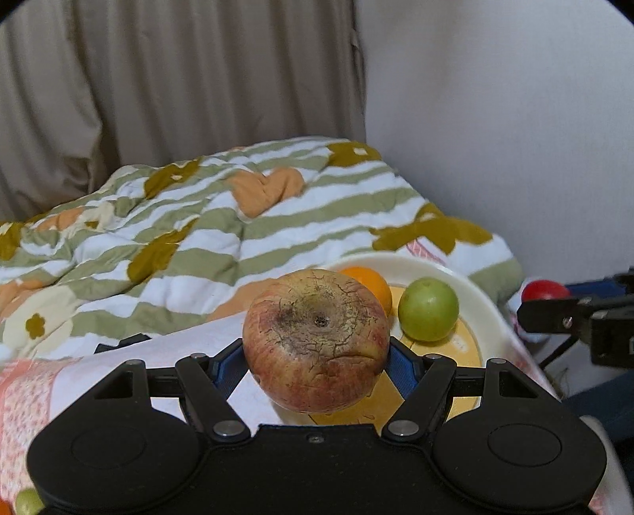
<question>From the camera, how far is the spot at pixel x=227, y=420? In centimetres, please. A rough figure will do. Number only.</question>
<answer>6</answer>
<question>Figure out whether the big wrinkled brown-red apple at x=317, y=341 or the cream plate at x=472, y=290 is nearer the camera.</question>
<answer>big wrinkled brown-red apple</answer>
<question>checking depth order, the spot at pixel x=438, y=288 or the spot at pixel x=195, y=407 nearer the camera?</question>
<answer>spot at pixel x=195, y=407</answer>
